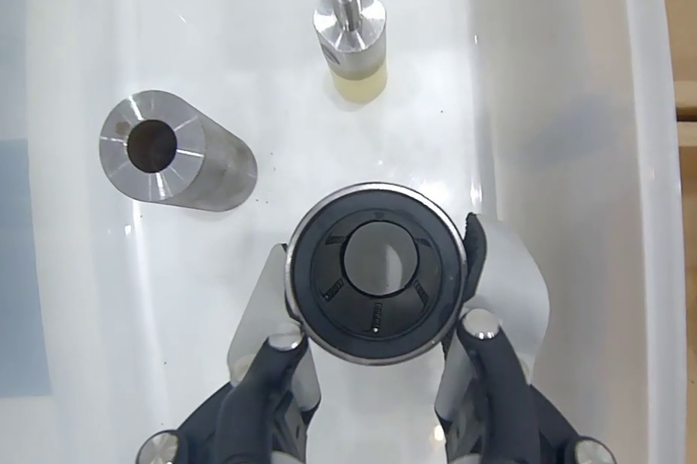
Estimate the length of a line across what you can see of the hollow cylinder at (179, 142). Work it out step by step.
Actual size ≈ 3.6 cm
Edges: (170, 205), (186, 101)
Apparent size = √((186 − 170)² + (205 − 101)²) = 105 px
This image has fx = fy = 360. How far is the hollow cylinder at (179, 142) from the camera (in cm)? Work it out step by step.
Distance = focal length × actual size / apparent size = 360 × 3.6 / 105 = 12.3 cm
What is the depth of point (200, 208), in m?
0.155
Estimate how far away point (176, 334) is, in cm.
17.3
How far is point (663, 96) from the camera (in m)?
0.070
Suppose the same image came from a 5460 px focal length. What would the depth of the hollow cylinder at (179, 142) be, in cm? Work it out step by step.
Distance = focal length × actual size / apparent size = 5460 × 3.6 / 105 = 187.2 cm
